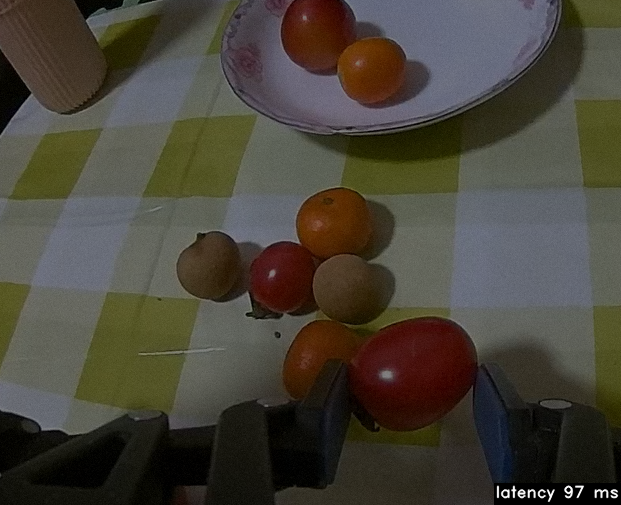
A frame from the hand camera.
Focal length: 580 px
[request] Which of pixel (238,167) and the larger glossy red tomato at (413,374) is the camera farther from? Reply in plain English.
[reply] Probably pixel (238,167).
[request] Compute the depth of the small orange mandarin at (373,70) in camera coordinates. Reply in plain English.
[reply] 276 mm, roughly.
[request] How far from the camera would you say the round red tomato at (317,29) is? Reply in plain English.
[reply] Roughly 294 mm from the viewpoint.
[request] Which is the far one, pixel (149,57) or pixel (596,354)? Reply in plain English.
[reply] The more distant is pixel (149,57).
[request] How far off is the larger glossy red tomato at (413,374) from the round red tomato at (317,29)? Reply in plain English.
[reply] Straight line: 216 mm.
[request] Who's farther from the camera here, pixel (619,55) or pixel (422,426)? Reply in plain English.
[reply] That would be pixel (619,55).
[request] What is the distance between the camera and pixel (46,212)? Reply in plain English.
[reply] Around 336 mm.
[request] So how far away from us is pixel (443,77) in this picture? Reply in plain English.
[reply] I'd estimate 292 mm.
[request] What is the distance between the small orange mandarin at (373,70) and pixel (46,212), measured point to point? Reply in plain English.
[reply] About 213 mm, straight-line.
